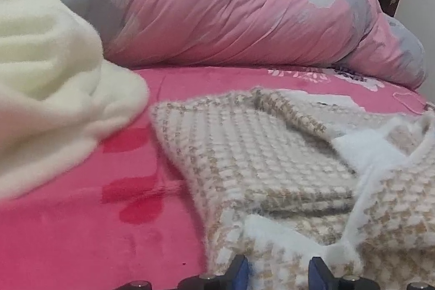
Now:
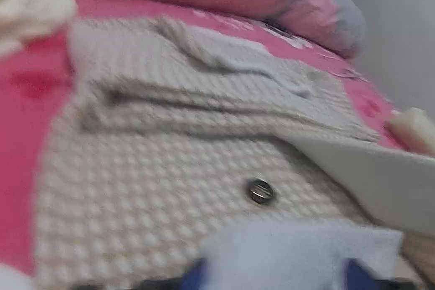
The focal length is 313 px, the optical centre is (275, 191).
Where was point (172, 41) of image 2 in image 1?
[277, 117]
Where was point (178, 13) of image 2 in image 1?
[255, 77]
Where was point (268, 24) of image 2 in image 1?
[337, 69]
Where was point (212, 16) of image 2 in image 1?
[286, 72]
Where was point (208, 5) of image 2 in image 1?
[280, 61]
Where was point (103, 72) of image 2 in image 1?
[240, 185]
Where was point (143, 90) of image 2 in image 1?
[293, 199]
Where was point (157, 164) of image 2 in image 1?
out of view
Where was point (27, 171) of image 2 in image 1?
out of view
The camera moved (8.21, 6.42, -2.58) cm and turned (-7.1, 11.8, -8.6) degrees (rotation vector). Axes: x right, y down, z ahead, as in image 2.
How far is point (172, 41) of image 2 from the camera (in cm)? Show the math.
In image 1: (277, 117)
Lens distortion: too large to triangulate
Depth by eye ~ 35.9 cm
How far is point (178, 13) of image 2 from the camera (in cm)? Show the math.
In image 1: (255, 77)
Lens distortion: too large to triangulate
Depth by eye ~ 52.0 cm
